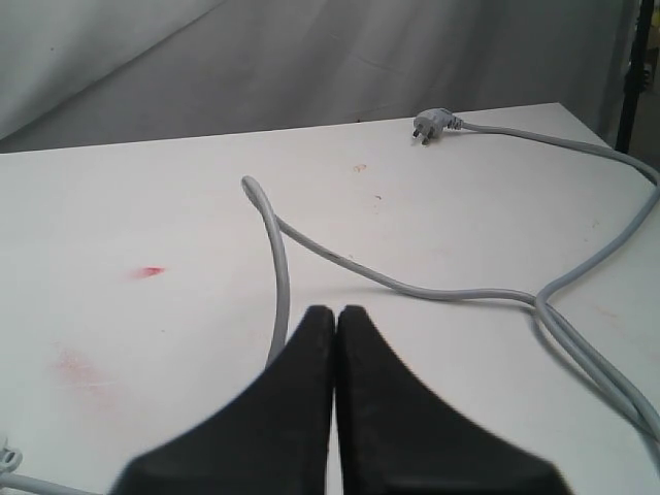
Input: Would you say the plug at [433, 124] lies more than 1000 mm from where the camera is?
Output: no
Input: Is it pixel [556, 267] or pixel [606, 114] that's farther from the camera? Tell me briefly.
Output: As for pixel [556, 267] and pixel [606, 114], the farther away is pixel [606, 114].
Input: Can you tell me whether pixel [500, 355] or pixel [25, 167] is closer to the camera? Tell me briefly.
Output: Comparing pixel [500, 355] with pixel [25, 167], the nearer to the camera is pixel [500, 355].
